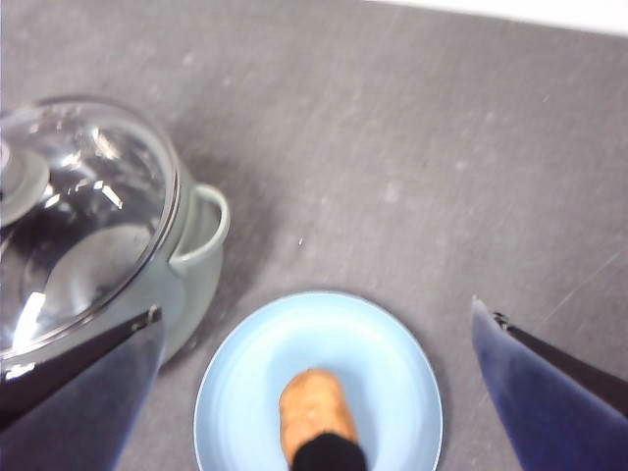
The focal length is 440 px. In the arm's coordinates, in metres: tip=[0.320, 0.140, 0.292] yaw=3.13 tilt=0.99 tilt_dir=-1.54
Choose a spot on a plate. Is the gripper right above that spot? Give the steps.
Plate: at (245, 392)
Spot straight below the gripper: (336, 450)
Error right in the picture ≈ -0.080 m
Error up in the picture ≈ 0.053 m
Picture right, in the arm's axes = (cos(yaw), sin(yaw)) = (cos(3.13), sin(3.13)) = (-1.000, 0.012)
Picture up, in the arm's axes = (-sin(yaw), cos(yaw)) = (-0.012, -1.000)
Move = error right × picture right + error up × picture up = -0.080 × (-1.000, 0.012) + 0.053 × (-0.012, -1.000) = (0.079, -0.054) m
Goal = tip + move = (0.320, 0.140) + (0.079, -0.054) = (0.399, 0.086) m
Length of the move = √(0.079² + (-0.054)²) = 0.096 m
Lined up (within 0.02 m)? 0.096 ≥ 0.02, so no
